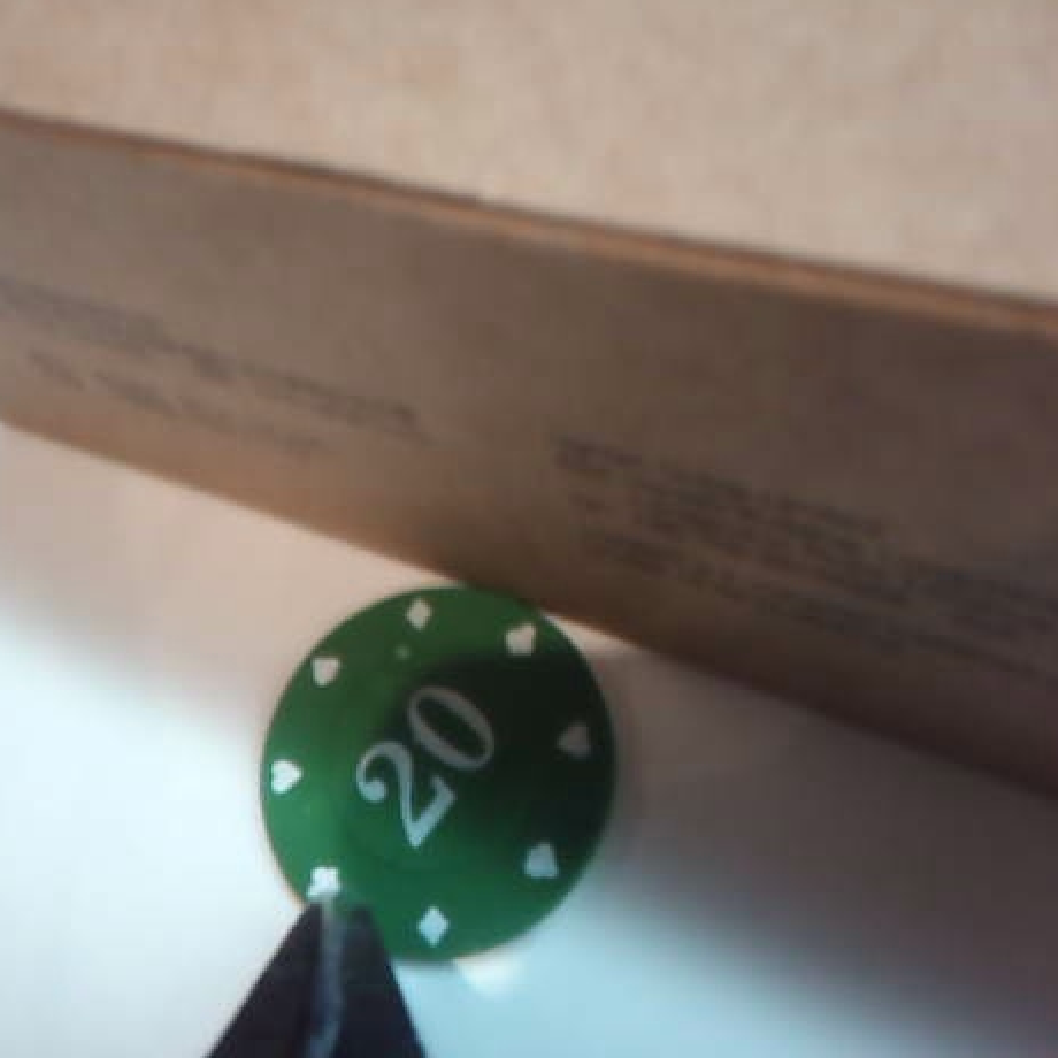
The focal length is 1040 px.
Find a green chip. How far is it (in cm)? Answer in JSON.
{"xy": [438, 757], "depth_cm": 11.1}
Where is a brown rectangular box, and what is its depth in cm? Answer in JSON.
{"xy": [320, 240], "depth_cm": 6.7}
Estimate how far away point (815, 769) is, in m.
0.102
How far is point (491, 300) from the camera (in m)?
0.064
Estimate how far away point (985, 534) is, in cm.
6.2
